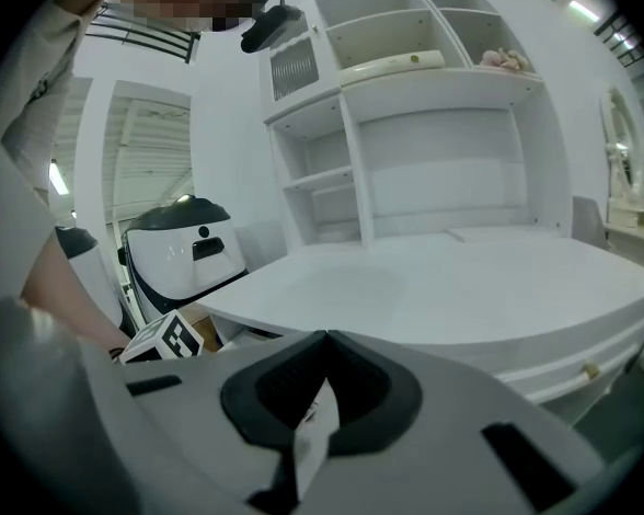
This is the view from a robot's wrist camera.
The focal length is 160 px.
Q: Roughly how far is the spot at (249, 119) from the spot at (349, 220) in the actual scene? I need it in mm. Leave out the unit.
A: 874
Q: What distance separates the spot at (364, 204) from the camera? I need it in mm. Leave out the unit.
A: 452
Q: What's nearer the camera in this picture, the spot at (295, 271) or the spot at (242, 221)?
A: spot at (295, 271)
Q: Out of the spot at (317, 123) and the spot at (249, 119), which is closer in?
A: spot at (317, 123)
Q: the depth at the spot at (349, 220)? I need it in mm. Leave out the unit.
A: 712
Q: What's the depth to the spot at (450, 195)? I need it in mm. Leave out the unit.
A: 519
